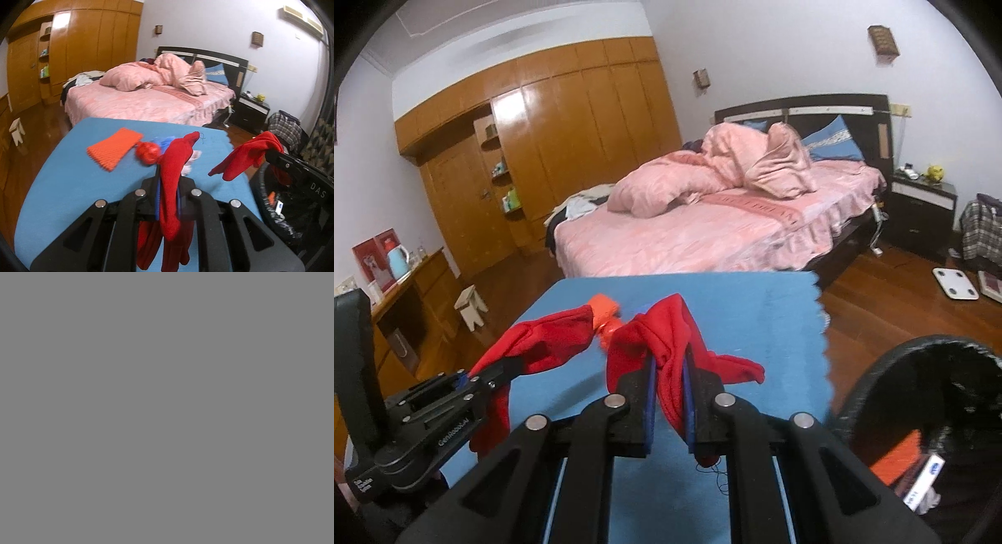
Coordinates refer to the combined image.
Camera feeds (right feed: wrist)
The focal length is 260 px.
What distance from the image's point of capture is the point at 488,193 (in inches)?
103.13

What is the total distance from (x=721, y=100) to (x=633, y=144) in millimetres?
1276

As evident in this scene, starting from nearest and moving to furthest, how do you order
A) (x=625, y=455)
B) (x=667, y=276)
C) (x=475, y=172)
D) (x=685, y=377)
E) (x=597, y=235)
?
(x=625, y=455) < (x=685, y=377) < (x=667, y=276) < (x=597, y=235) < (x=475, y=172)

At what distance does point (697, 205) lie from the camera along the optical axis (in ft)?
3.487

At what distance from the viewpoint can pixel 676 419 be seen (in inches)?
3.53

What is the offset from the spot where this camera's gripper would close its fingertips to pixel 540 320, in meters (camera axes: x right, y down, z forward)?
(-0.099, -0.010, 0.050)

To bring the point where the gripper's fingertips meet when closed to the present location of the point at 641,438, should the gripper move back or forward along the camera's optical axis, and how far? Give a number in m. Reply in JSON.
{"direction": "back", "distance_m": 0.065}

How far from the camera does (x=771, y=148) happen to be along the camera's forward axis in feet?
2.984

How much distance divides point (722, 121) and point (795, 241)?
229.5cm

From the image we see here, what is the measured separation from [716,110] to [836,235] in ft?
7.648

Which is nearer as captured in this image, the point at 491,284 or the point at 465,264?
the point at 491,284

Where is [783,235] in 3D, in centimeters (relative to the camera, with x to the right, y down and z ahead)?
(38.7, -16.8, 78.5)

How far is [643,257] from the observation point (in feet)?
2.393

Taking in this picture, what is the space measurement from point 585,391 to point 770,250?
682 millimetres

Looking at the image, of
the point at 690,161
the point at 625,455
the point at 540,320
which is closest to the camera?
the point at 625,455

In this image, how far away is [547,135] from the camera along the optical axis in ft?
7.728

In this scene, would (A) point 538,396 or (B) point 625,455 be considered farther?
(A) point 538,396

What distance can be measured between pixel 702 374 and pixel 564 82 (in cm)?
343.1

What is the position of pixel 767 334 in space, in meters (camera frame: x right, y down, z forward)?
(0.130, 0.064, 0.318)

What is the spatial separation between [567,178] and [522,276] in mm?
1259

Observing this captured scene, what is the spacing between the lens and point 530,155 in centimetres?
235.9

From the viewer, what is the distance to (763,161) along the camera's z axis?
913 millimetres

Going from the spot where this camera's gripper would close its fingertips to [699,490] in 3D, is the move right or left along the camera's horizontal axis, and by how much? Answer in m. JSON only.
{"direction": "right", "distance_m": 0.026}

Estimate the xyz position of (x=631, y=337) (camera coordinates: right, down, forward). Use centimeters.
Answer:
(-1.7, 2.5, 12.1)

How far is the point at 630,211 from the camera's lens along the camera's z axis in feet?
4.051

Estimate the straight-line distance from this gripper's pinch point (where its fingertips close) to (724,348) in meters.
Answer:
0.204

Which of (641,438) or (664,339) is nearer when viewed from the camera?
(641,438)
